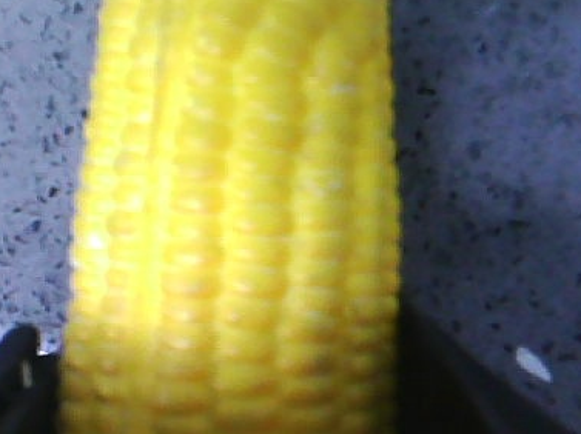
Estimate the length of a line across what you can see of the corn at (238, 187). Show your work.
Physical size ≈ 4.3 cm
Edges: (81, 185), (397, 191)
Size in the image = √((397 - 81)² + (191 - 185)²) = 316 px
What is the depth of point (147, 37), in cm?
10.4
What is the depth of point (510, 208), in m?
0.14
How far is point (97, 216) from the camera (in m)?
0.10
